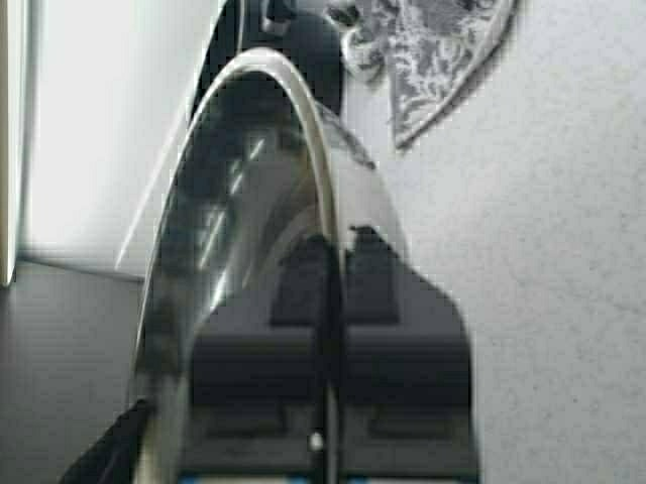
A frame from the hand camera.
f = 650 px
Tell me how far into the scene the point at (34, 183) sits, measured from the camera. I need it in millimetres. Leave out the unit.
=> 1063
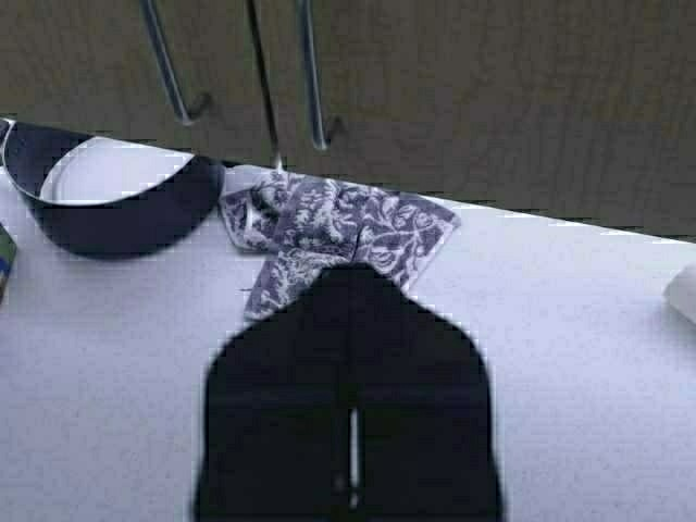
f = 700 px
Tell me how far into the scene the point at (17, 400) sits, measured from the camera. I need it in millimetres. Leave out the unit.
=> 661
